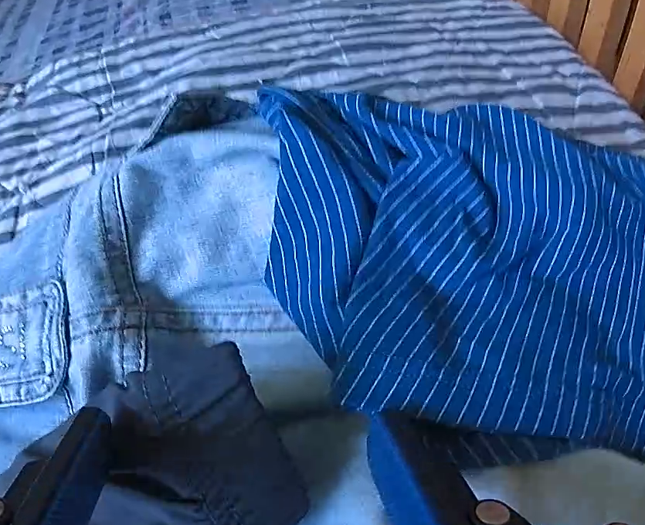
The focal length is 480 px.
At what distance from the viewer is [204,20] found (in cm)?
40.0

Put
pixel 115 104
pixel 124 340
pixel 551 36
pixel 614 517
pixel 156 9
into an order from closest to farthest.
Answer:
pixel 614 517 → pixel 124 340 → pixel 115 104 → pixel 551 36 → pixel 156 9

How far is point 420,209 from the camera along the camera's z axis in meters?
0.153

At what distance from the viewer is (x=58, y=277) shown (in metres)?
0.161

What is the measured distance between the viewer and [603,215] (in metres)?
0.146

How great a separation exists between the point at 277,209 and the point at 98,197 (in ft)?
0.226

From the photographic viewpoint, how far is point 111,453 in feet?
0.306

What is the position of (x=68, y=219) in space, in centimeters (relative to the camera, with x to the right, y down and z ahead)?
(-10.3, -1.9, 17.6)

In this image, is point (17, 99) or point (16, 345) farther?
point (17, 99)

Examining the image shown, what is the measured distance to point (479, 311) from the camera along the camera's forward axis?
134mm

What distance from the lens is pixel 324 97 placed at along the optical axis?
182 mm

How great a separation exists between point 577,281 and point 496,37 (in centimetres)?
30.1

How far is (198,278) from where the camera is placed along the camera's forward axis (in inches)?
6.35

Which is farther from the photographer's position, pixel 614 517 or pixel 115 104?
pixel 115 104

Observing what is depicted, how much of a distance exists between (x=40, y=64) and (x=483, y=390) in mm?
472

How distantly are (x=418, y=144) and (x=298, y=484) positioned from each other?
115 mm

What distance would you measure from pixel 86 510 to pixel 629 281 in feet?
0.536

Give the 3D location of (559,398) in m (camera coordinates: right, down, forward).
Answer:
(0.064, 0.034, 0.112)

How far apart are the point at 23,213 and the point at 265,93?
0.558 ft

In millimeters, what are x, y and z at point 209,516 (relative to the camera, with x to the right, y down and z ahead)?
(-24, 57, 95)

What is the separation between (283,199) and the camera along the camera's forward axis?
0.519ft

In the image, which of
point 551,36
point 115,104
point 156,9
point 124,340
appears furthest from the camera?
point 156,9
